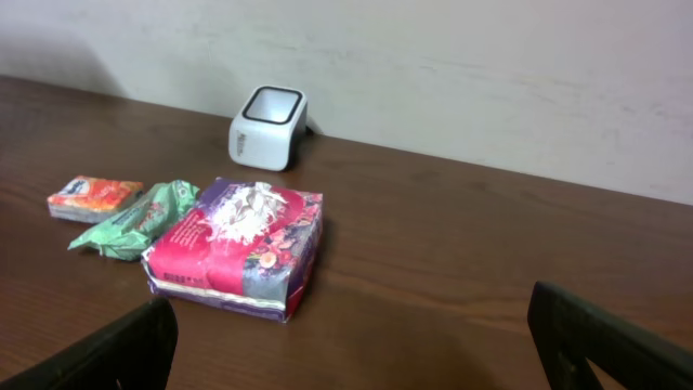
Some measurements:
1. Is the mint-green packet on the left-hand side of the gripper?
Options: No | Yes
Yes
2. which direction does the pink box at (230, 261) need to be dragged to reach the mint-green packet, right or left?
Options: left | right
left
